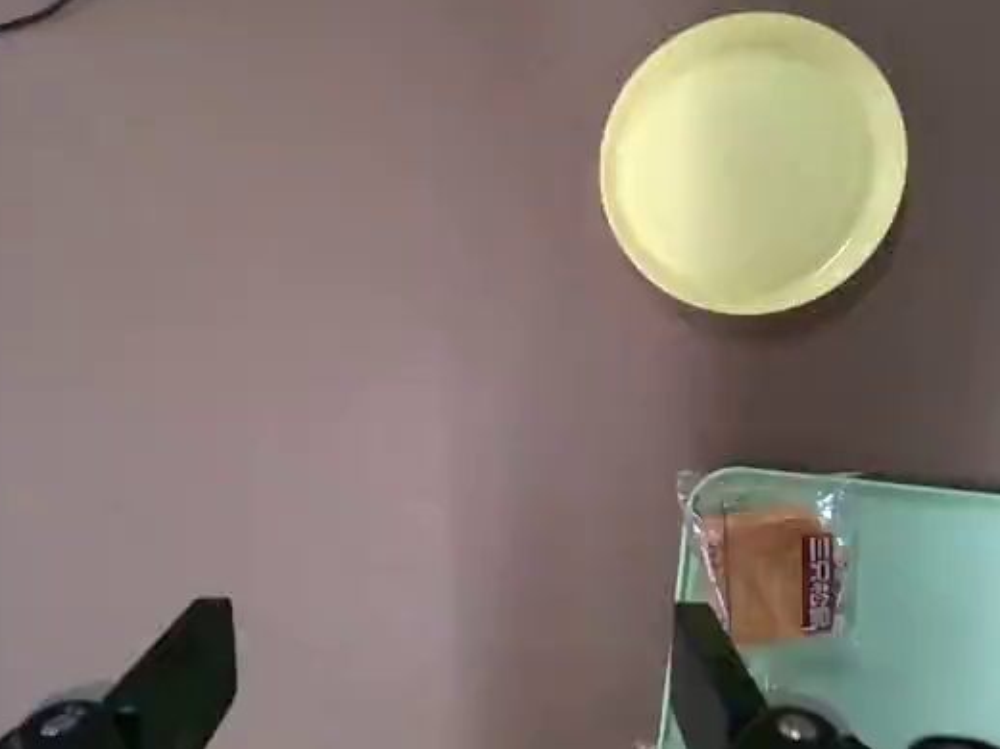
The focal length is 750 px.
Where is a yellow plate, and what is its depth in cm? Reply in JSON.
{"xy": [755, 144], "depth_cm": 47.7}
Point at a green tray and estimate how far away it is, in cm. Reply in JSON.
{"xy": [977, 634], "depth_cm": 48.4}
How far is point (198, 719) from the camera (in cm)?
12.5
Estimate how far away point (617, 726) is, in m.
0.524
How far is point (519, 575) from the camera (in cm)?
52.5
